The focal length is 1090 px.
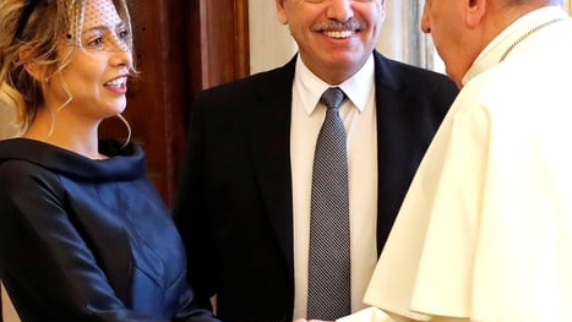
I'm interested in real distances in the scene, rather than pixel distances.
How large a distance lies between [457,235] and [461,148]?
151mm

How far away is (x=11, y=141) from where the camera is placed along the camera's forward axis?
2.36 meters

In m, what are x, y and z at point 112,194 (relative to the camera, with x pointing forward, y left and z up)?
(2.46, 0.39, -0.07)

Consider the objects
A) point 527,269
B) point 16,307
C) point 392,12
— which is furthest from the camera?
point 392,12

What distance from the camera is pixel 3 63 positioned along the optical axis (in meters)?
2.47

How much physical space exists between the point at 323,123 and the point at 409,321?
82 centimetres

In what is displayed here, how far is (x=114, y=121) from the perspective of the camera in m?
4.89

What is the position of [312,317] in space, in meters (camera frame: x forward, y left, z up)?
(2.66, -0.07, -0.38)

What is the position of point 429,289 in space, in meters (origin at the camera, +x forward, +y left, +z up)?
(1.87, -0.25, -0.22)

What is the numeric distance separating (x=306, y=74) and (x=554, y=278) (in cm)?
115

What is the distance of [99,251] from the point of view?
2332 millimetres

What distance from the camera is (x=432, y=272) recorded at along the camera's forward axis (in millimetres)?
1877

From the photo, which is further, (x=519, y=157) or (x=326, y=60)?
(x=326, y=60)

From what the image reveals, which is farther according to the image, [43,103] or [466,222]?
[43,103]

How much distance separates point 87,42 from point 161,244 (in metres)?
0.49

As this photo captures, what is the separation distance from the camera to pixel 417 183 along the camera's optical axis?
203 centimetres

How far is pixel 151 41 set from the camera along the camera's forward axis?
4.52 metres

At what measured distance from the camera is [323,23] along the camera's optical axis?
2.73m

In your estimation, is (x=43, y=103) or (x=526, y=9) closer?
(x=526, y=9)

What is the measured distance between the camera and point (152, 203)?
2575 mm

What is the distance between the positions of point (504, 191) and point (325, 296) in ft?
3.02

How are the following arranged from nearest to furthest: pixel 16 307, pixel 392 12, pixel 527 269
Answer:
pixel 527 269
pixel 16 307
pixel 392 12

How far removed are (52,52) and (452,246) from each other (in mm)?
1049
